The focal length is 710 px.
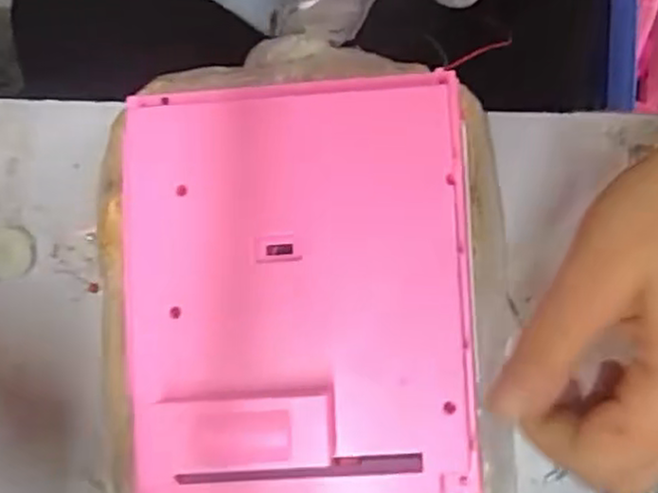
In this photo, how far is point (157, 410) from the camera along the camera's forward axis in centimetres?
25.4

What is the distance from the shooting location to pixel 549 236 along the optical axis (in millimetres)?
313

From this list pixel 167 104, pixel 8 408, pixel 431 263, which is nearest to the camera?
pixel 431 263

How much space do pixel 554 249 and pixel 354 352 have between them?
0.374 feet

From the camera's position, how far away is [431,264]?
0.25 meters

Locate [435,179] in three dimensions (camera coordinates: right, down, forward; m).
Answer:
(0.039, -0.024, 0.255)

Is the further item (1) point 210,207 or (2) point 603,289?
(1) point 210,207

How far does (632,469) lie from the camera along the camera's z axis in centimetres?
20.8

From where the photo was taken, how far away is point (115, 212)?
28.8 centimetres

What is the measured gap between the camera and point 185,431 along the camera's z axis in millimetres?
247

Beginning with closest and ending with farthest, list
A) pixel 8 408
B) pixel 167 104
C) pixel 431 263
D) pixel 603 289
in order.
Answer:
pixel 603 289
pixel 431 263
pixel 167 104
pixel 8 408

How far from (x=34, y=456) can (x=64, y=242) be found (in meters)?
0.10

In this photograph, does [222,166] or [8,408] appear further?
[8,408]

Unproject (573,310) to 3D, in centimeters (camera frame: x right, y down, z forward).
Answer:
(7.5, 2.0, 21.4)

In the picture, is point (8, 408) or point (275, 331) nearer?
point (275, 331)

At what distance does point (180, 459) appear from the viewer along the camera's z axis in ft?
0.81

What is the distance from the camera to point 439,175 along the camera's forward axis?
0.26 meters

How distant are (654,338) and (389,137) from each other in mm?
114

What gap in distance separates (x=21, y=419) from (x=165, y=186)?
135 millimetres

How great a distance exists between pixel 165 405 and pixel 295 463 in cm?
5.2

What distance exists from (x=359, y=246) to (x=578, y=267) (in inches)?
3.08

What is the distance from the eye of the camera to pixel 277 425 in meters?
0.24

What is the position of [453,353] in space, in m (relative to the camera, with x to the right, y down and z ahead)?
(0.044, 0.038, 0.249)
